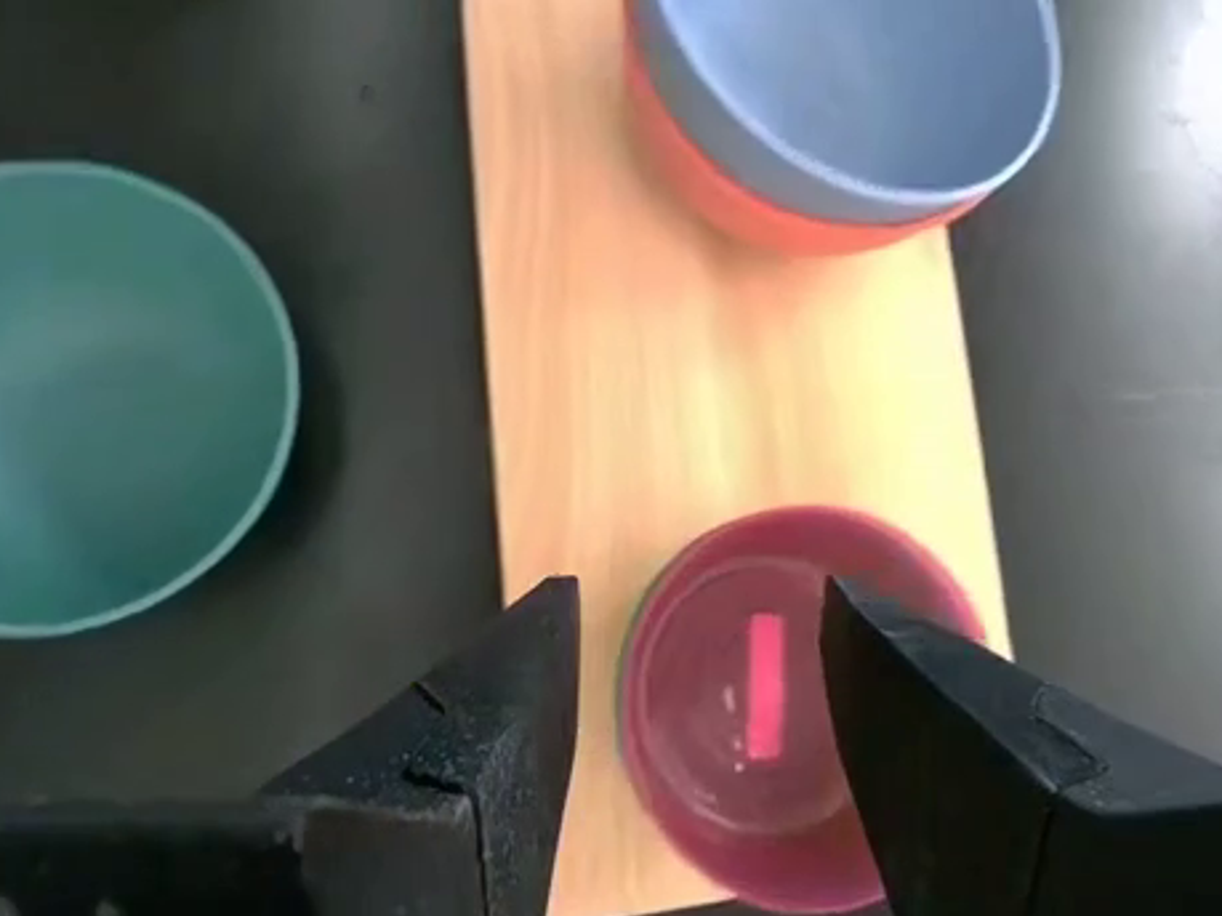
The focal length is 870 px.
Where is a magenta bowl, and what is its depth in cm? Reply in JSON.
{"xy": [784, 698], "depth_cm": 30.0}
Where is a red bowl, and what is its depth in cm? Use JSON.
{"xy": [725, 209], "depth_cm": 29.2}
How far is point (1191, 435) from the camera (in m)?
0.424
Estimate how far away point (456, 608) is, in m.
0.348
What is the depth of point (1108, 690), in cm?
39.5
